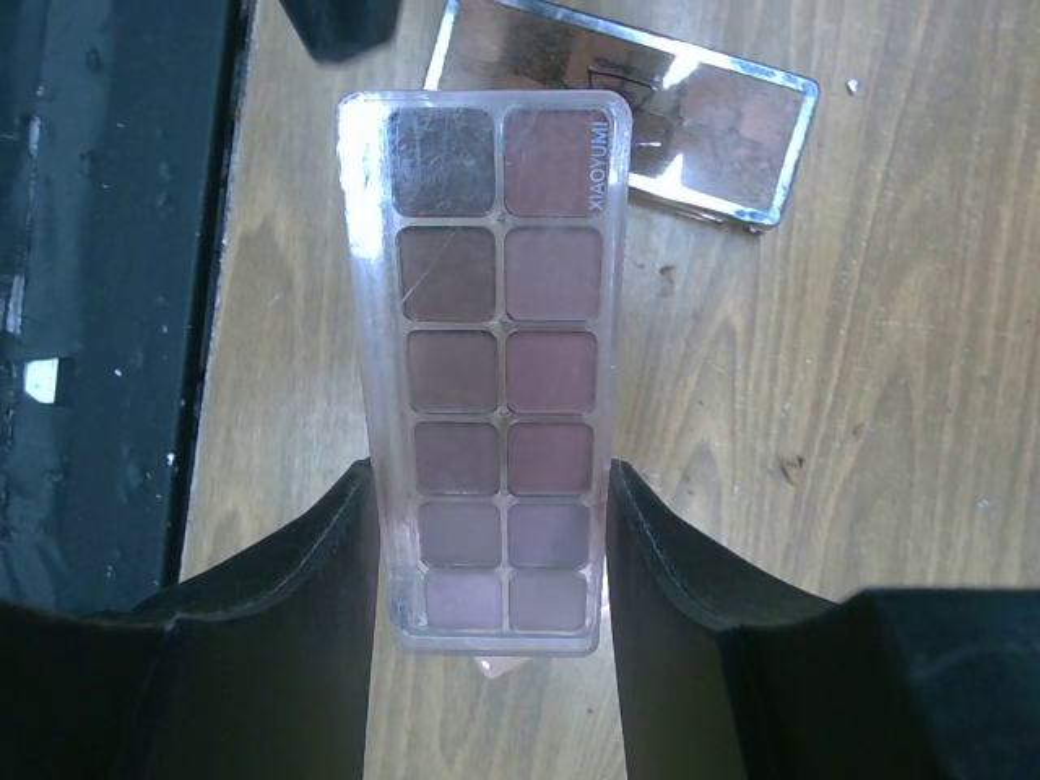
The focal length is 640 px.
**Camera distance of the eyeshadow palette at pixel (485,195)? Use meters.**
Approx. 0.116 meters.

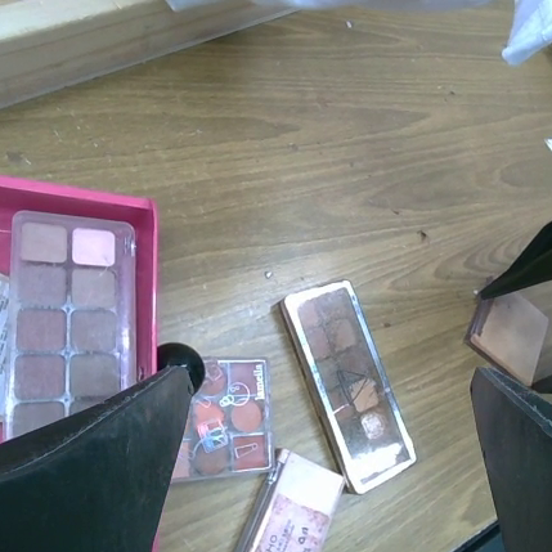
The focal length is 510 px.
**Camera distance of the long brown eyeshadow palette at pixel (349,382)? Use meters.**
Approx. 0.320 meters.

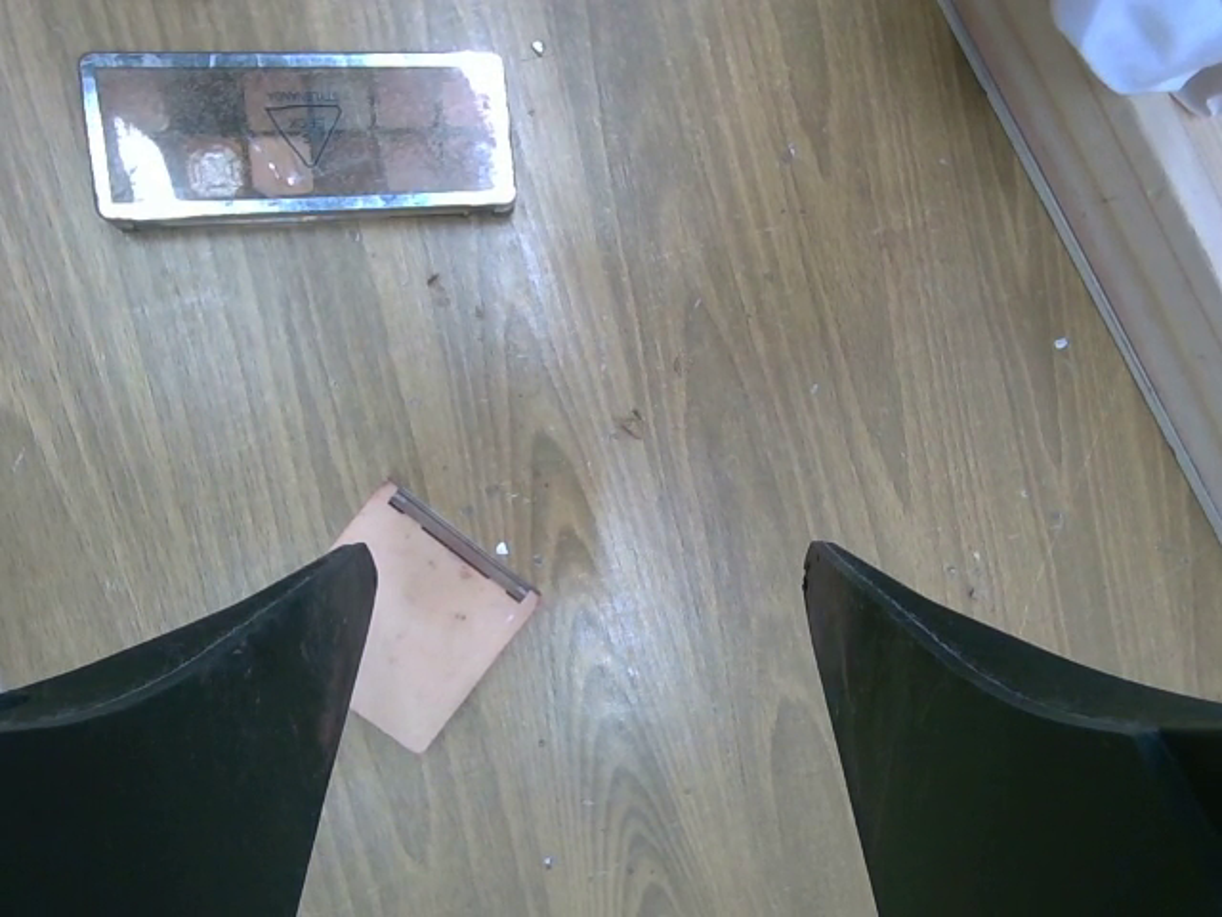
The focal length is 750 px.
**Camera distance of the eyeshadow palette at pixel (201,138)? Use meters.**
Approx. 0.236 meters.

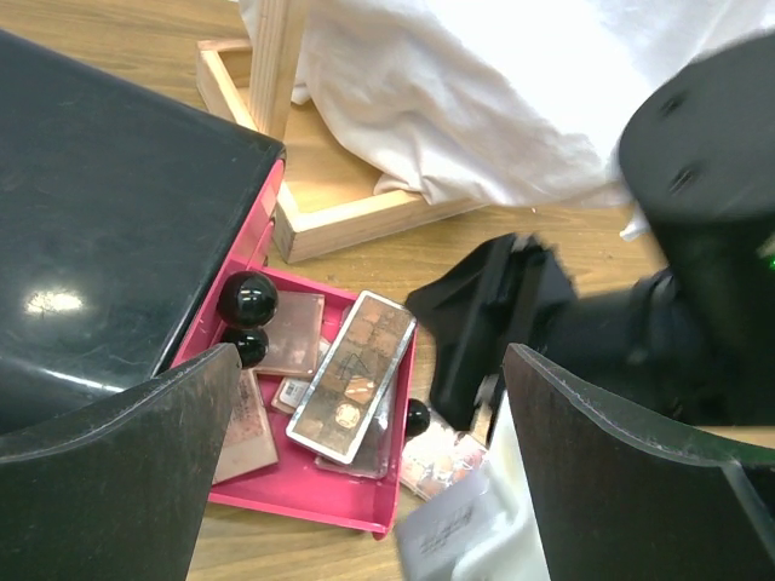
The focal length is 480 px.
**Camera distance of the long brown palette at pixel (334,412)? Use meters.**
Approx. 0.337 meters.

